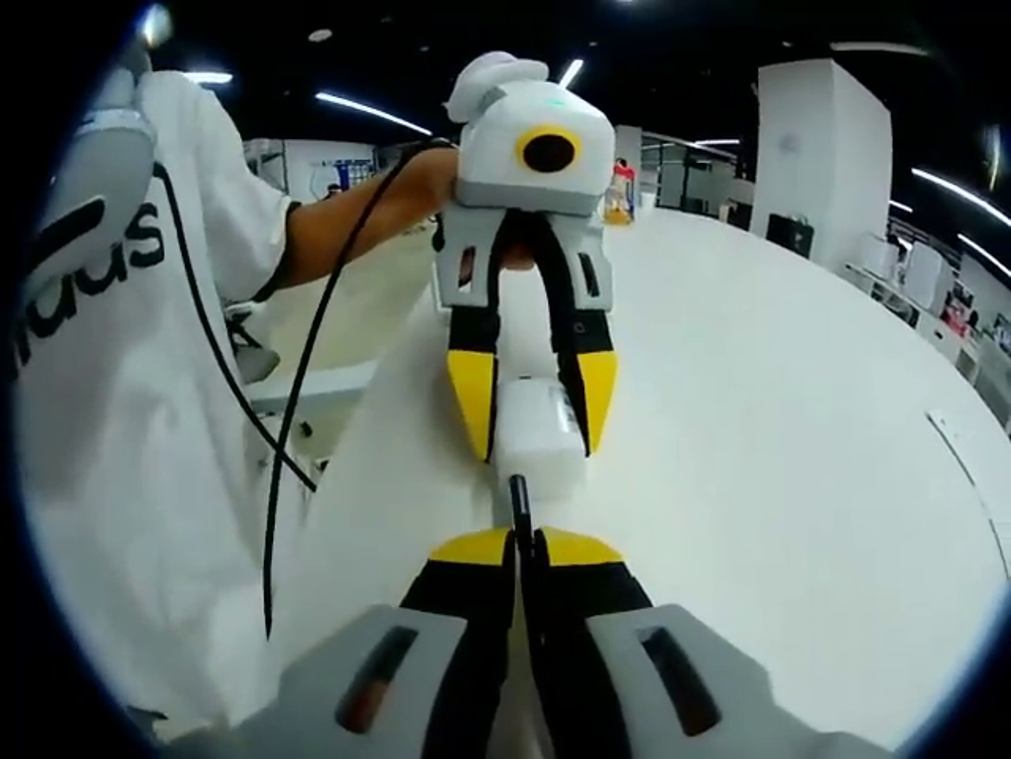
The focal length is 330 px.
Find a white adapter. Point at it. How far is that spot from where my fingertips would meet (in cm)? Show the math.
Where the fingertips would meet: at (552, 520), depth ≈ 12.8 cm
White adapter: at (539, 446), depth ≈ 13.4 cm
Ahead = object depth − fingertip depth = 13.4 − 12.8 = 0.6 cm
Right of the fingertips ≈ -0.5 cm
Down from the fingertips ≈ -3.0 cm
Straight-line distance = √(ahead² + right² + down²) = √(0.6² + (-0.5)² + (-3.0)²) = 3.1 cm
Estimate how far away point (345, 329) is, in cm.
192.1
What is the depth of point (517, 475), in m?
0.133
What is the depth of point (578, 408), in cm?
15.7
